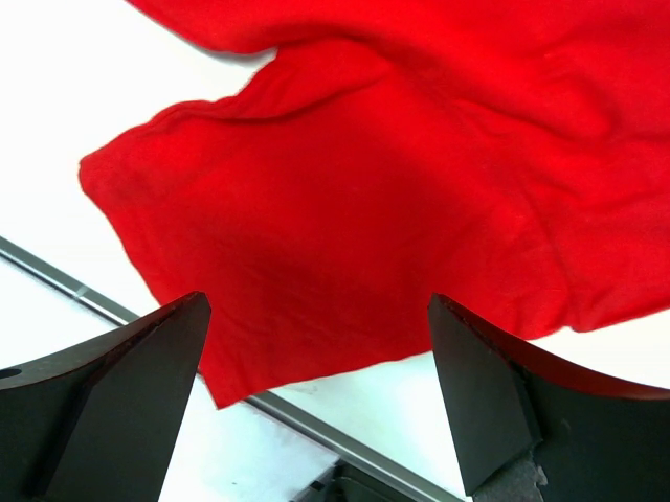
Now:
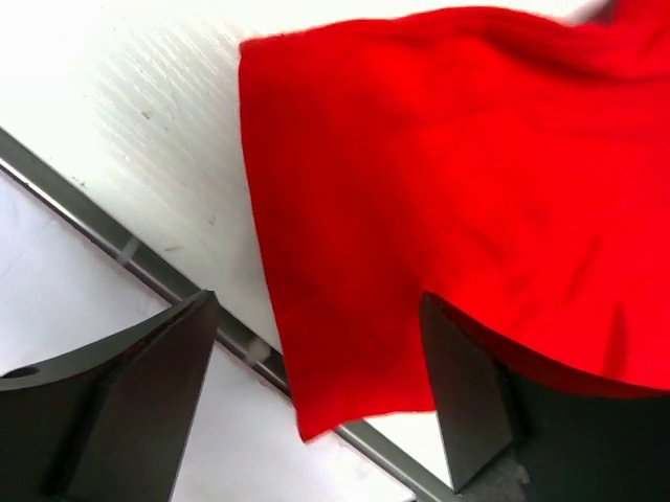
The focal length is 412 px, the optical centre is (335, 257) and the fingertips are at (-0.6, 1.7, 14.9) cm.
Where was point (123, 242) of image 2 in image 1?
[76, 287]
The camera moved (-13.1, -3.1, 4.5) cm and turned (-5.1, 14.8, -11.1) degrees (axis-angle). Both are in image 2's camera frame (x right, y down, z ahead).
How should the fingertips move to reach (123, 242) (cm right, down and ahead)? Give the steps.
Same point in image 1: (76, 287)
Lens distortion: small
Without the rotation = (76, 287) rotated by (5.1, -14.8, 11.1) degrees = (-104, 178)
Disparity in x = -104 - 123 = -227 px
Pixels from centre = -104 - 335 = -439 px
Depth = (focal length * move right - pixels from centre * move ahead) / disparity = (412 * (-13.1) - (-439) * 4.5) / (-227) = (-5397.2 - (-1975.5)) / (-227) = -3421.7 / (-227) = 15.1 cm
Right of the camera = (x - centre x) * depth / focal length = (123 - 335) * 15.1 / 412 = -7.8 cm
Down from the camera = (y - centre y) * depth / focal length = (242 - 257) * 15.1 / 412 = -0.5 cm
From the fingertips = (right, down, depth) - fingertips = (-7.8, -0.5, 15.1) - (-0.6, 1.7, 14.9) = (-7.2, -2.2, 0.2) cm
Would the fingertips close on that exact spot? no
